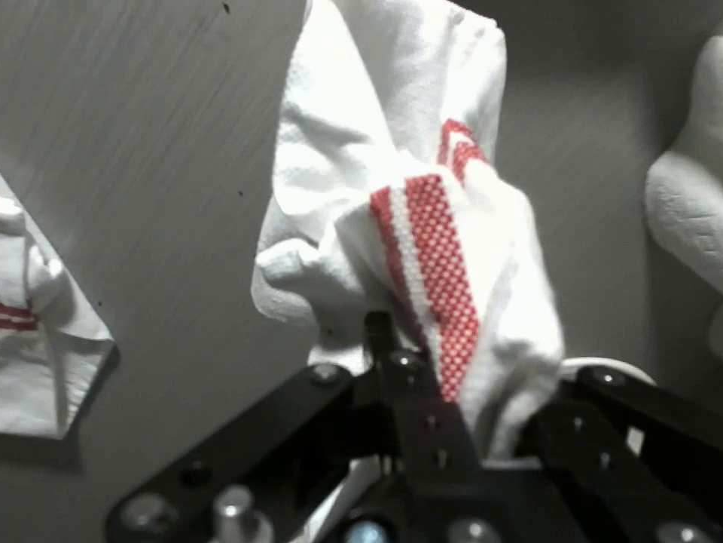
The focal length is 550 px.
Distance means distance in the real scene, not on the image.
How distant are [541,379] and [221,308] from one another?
1.037ft

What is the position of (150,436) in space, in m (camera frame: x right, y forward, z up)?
(-0.179, 0.456, -0.139)

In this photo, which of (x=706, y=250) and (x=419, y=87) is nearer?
(x=419, y=87)

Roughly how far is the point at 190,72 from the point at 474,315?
0.260 metres

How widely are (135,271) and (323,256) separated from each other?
27.5 centimetres

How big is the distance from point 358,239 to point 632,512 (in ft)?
0.268

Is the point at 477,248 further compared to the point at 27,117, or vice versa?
the point at 27,117

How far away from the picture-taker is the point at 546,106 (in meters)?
0.365

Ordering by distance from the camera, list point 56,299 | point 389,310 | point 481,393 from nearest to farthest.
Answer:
point 481,393, point 389,310, point 56,299

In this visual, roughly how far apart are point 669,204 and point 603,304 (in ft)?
0.339

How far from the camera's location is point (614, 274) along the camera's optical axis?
0.449 m

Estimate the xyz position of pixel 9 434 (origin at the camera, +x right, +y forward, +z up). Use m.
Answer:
(-0.283, 0.426, -0.131)

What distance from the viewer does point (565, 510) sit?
0.090 m

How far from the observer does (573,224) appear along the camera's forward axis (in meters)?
0.418

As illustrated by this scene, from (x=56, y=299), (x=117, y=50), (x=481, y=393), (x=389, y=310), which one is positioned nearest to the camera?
(x=481, y=393)

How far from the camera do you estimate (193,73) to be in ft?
1.034

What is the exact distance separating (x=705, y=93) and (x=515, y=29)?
5.02 inches

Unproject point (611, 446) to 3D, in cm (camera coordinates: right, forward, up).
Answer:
(4.2, 9.6, -3.0)

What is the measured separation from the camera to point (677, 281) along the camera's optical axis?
46.2cm

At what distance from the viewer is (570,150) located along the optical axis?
385 millimetres

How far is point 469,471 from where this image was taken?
87 mm

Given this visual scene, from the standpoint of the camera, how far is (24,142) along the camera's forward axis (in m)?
0.316

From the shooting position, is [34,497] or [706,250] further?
[34,497]
